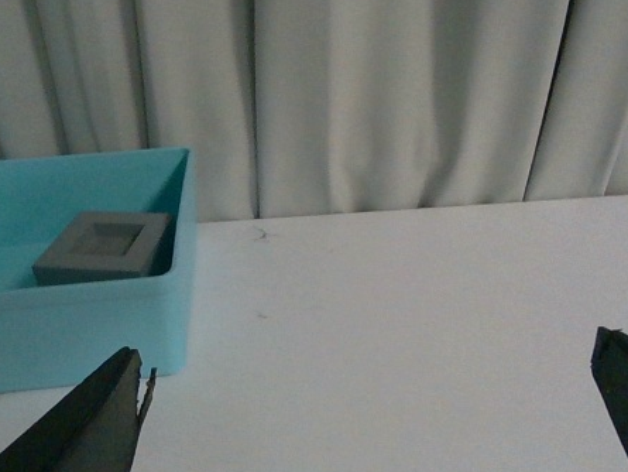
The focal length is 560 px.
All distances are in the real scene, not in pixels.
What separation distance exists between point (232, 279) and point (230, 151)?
14.4 centimetres

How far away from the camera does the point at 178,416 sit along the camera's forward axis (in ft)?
1.373

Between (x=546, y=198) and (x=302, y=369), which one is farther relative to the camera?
(x=546, y=198)

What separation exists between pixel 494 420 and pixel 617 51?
0.402 m

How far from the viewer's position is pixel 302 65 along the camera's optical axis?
0.550 m

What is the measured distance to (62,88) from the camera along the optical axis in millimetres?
547

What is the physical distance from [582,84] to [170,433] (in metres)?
0.528

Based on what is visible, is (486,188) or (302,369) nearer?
(302,369)

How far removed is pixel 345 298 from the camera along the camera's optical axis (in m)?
0.535

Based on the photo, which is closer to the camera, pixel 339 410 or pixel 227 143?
pixel 339 410

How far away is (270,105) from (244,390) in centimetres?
28.9

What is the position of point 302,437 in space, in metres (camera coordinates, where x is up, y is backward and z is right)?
(-0.143, -0.402, -0.008)

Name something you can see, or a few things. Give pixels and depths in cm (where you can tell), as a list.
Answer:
- box (19, 334)
- boxed cube (106, 245): 47.8 cm

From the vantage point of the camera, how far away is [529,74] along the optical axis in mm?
588

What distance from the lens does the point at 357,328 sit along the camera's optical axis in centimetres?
49.9

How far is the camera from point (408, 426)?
0.410 metres

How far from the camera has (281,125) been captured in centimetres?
59.0

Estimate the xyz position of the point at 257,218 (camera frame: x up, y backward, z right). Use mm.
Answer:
(21, -669, -68)
